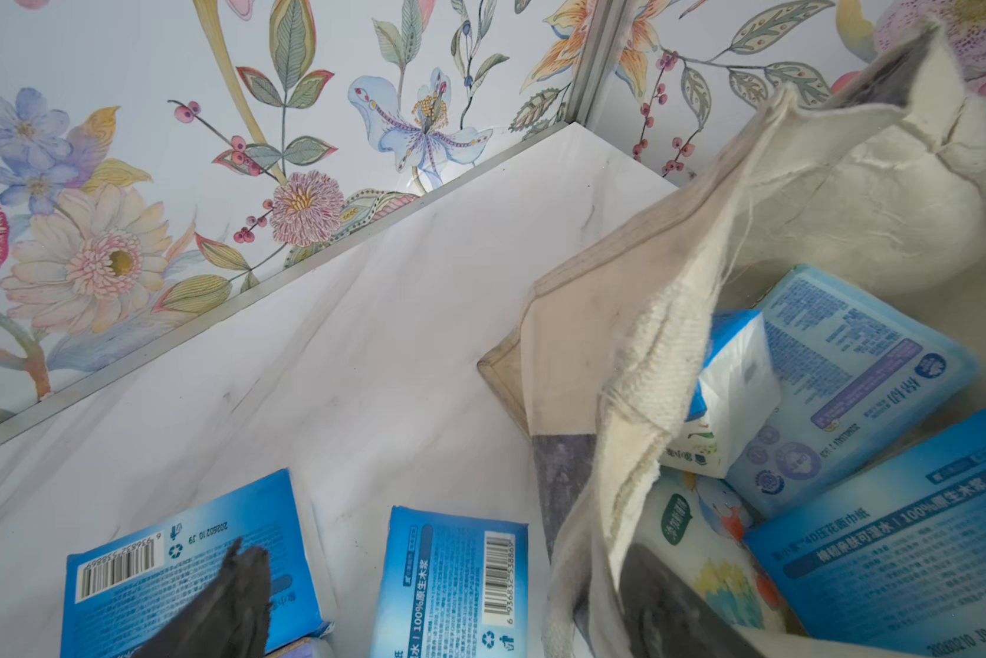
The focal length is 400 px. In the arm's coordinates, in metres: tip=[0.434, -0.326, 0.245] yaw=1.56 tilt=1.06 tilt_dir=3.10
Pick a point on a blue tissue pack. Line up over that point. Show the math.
Blue tissue pack: pixel (450, 623)
Going straight down, the gripper lands at: (433, 606)
Error right in the picture ~ 0.009 m
Error up in the picture ~ -0.008 m
Picture right, in the arm's axes = (cos(yaw), sin(yaw)) = (cos(1.56), sin(1.56)) = (0.011, 1.000)
Picture up, in the arm's axes = (-sin(yaw), cos(yaw)) = (-1.000, 0.011)
Move = error right * picture right + error up * picture up = 0.009 * (0.011, 1.000) + (-0.008) * (-1.000, 0.011) = (0.008, 0.009) m
New position = tip + move = (0.434, -0.326) + (0.008, 0.009) = (0.442, -0.317) m
Length of the move = sqrt(0.008**2 + 0.009**2) = 0.012 m
Lined up before moving (within 0.02 m)? 0.012 < 0.02, so yes
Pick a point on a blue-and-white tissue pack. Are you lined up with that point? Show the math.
Blue-and-white tissue pack: pixel (867, 370)
Going straight down, the gripper lands at: (433, 606)
Error right in the picture ~ 0.241 m
Error up in the picture ~ 0.103 m
Picture right, in the arm's axes = (cos(yaw), sin(yaw)) = (cos(1.56), sin(1.56)) = (0.011, 1.000)
Picture up, in the arm's axes = (-sin(yaw), cos(yaw)) = (-1.000, 0.011)
Move = error right * picture right + error up * picture up = 0.241 * (0.011, 1.000) + 0.103 * (-1.000, 0.011) = (-0.100, 0.242) m
New position = tip + move = (0.434, -0.326) + (-0.100, 0.242) = (0.334, -0.084) m
Length of the move = sqrt((-0.100)**2 + 0.242**2) = 0.262 m
Lined up (within 0.02 m)? 0.262 >= 0.02, so no
